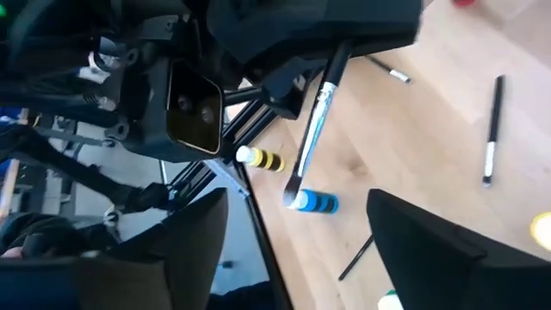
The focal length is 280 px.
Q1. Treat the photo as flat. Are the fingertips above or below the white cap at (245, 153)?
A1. below

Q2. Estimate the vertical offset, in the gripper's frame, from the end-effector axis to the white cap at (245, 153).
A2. 11.8 cm down

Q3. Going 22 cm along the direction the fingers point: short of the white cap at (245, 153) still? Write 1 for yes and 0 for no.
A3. 1

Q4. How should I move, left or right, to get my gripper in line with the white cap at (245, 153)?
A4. left

